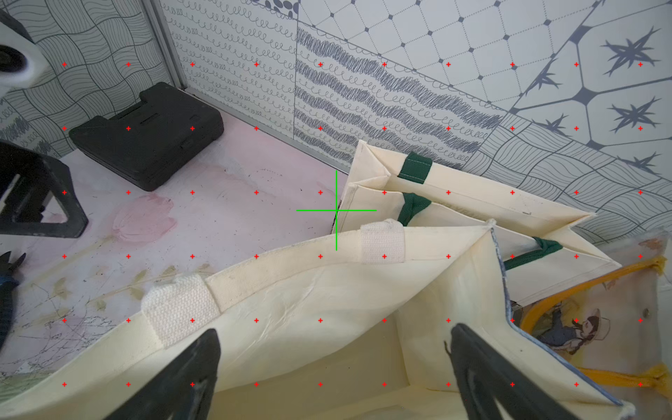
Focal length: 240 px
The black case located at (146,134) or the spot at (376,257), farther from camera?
black case located at (146,134)
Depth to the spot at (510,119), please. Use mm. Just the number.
400
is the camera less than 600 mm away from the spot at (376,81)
Yes
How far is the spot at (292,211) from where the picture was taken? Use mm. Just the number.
525
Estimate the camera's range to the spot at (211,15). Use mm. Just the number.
522
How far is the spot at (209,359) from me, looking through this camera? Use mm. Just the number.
87
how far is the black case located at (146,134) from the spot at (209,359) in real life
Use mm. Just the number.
565
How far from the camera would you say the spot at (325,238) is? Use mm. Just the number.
190
